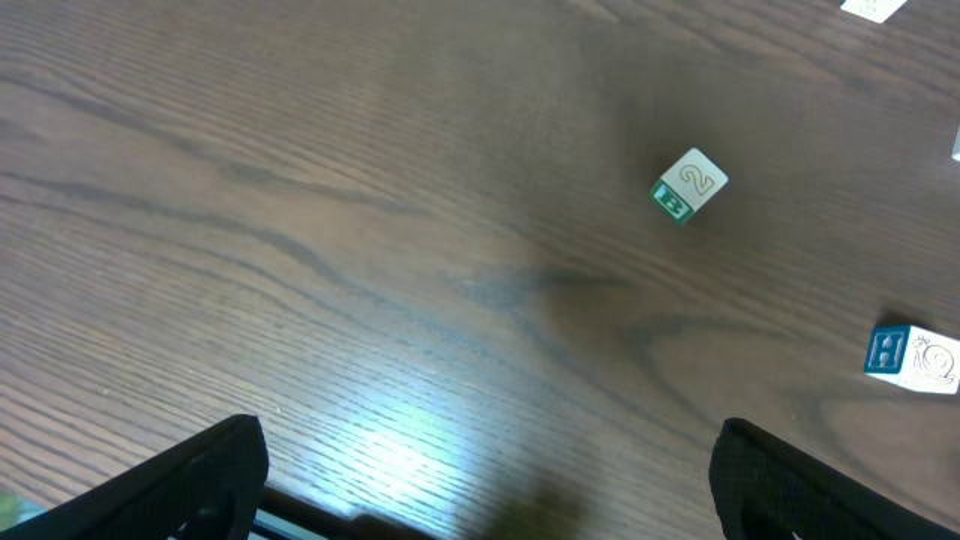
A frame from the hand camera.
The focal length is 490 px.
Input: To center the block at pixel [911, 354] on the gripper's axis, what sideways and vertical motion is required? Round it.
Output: 0.24 m right, 0.09 m down
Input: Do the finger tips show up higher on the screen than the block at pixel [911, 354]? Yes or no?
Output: no
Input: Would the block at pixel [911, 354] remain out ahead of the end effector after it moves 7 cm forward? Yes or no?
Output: yes
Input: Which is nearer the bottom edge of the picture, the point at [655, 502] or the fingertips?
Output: the point at [655, 502]
